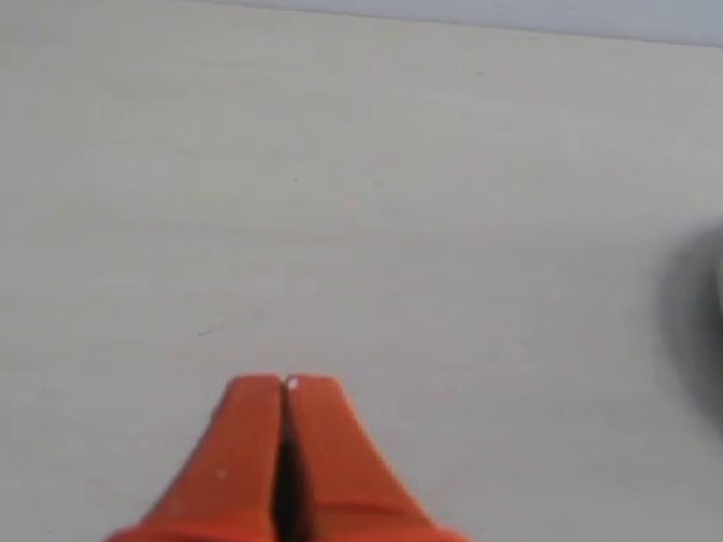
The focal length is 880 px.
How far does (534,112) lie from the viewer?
0.577 meters

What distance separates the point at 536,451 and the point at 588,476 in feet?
0.066

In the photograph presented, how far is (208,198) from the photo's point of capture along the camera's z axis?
452mm

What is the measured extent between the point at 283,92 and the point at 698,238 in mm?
252

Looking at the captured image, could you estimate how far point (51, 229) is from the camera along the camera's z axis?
0.415 metres

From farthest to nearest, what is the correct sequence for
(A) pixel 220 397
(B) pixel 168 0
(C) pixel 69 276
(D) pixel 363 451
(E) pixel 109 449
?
(B) pixel 168 0 > (C) pixel 69 276 > (A) pixel 220 397 > (E) pixel 109 449 > (D) pixel 363 451

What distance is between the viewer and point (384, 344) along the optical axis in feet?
1.278

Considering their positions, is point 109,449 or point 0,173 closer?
point 109,449

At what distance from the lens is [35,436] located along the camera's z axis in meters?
0.324

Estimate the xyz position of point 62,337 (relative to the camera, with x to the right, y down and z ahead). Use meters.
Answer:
(-0.124, 0.028, 0.362)

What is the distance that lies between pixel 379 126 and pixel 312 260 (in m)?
0.140

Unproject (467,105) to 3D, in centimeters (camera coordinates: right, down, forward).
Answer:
(6.8, -10.7, 57.3)

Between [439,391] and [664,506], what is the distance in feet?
0.297

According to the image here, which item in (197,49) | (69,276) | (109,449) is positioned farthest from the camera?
(197,49)

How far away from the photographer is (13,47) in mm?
549

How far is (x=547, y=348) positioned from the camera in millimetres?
403

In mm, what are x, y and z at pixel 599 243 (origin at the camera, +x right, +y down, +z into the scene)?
(122, -15, 472)

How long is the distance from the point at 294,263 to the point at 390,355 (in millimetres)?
70

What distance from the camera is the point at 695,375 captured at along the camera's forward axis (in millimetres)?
404

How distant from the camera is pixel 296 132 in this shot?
517 mm

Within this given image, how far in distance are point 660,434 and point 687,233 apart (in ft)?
0.507

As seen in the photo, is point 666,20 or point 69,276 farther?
point 666,20
